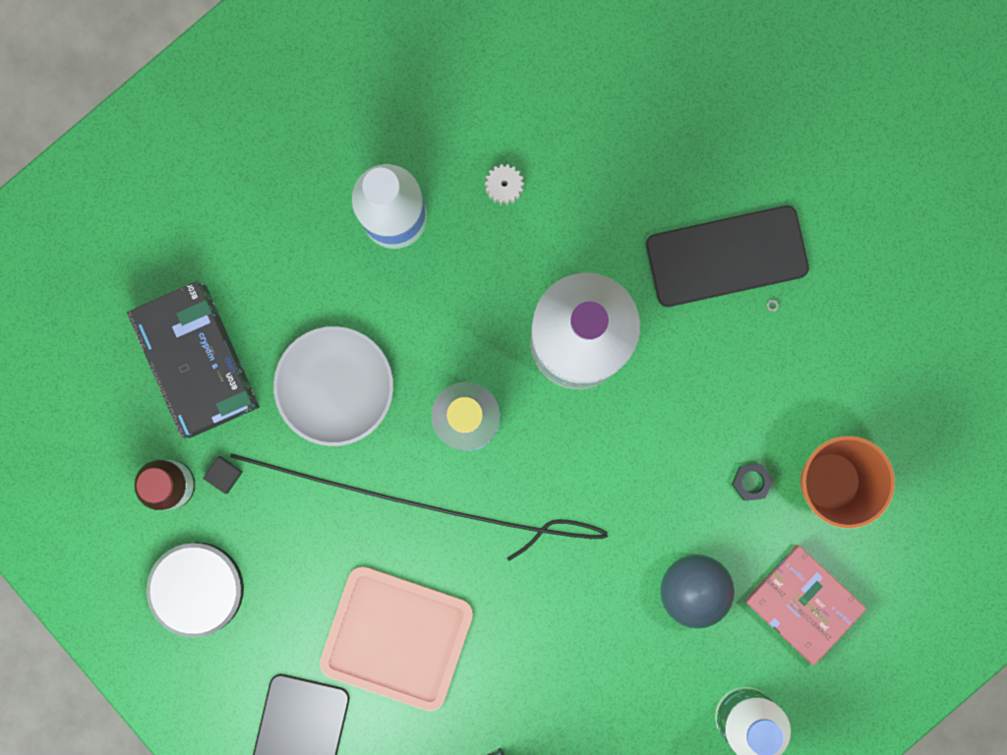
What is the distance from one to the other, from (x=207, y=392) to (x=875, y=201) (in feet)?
2.085

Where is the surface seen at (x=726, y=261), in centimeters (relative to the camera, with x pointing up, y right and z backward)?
(10.7, 20.4, -213.6)

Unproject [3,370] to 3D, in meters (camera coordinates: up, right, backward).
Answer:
(0.007, -0.460, -2.142)

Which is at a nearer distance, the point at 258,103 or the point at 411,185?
the point at 411,185

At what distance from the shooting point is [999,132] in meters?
2.148

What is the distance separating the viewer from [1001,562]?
2133 mm

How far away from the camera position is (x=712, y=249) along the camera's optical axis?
2137 millimetres

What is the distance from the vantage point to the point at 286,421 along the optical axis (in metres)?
2.117

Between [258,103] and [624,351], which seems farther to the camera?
[258,103]

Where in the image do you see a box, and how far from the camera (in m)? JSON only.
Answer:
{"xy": [193, 360], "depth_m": 2.079}

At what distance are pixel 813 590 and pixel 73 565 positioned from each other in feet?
2.217

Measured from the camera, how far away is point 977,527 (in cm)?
213.4

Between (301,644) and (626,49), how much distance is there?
0.624m

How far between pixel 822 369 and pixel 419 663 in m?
0.458

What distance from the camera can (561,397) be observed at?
7.021ft

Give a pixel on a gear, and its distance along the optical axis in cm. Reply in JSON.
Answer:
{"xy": [502, 178], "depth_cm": 212.8}

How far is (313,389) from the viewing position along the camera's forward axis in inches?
84.13

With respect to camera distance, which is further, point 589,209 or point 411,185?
point 589,209

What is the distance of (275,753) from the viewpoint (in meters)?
2.120
